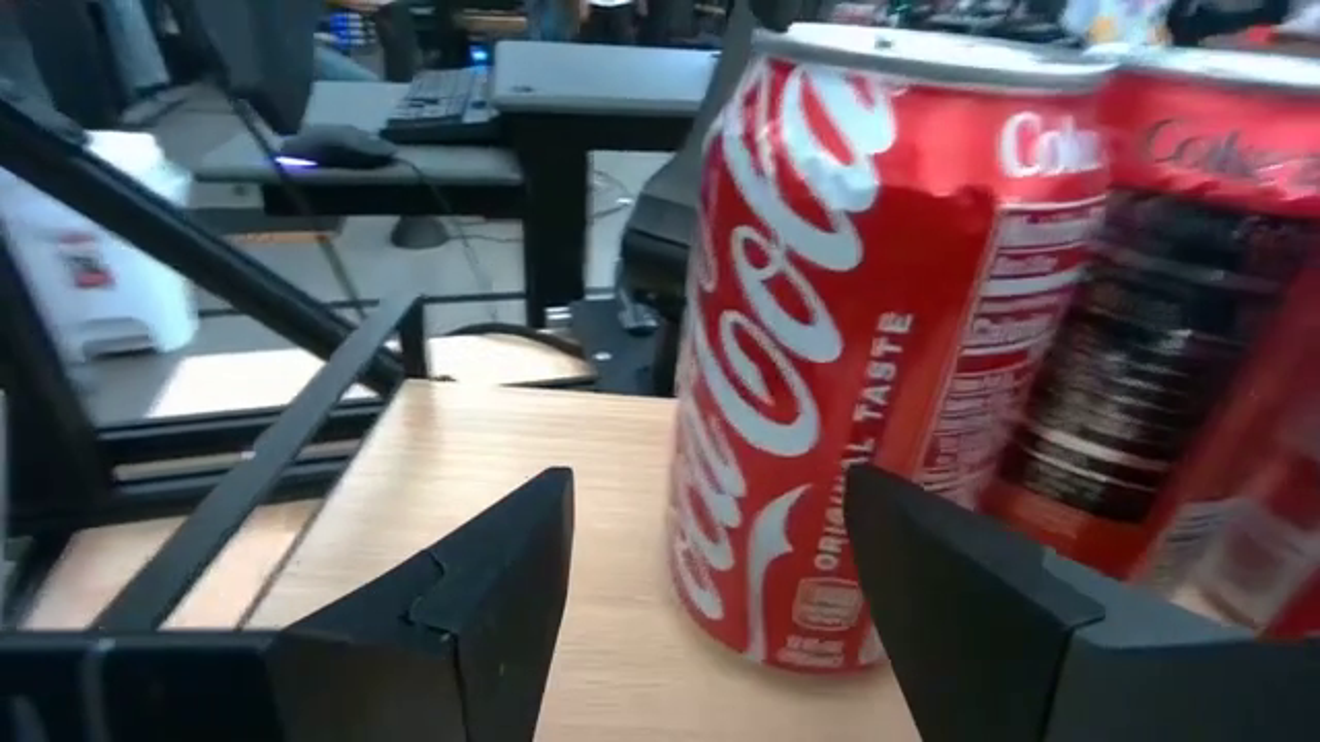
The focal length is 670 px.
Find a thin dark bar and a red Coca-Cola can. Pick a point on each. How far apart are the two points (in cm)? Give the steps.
Thin dark bar: pixel (52, 163), depth ≈ 26.8 cm
Red Coca-Cola can: pixel (904, 176), depth ≈ 9.3 cm
Gap in the image plane ≈ 28.6 cm
Depth gap = 26.8 − 9.3 = 17.5 cm
Distance = √(gap in the image plane² + depth gap²) = √(28.6² + 17.5²) = 33.5 cm
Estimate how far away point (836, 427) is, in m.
0.113
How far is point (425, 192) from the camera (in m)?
0.750
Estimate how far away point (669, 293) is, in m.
0.400
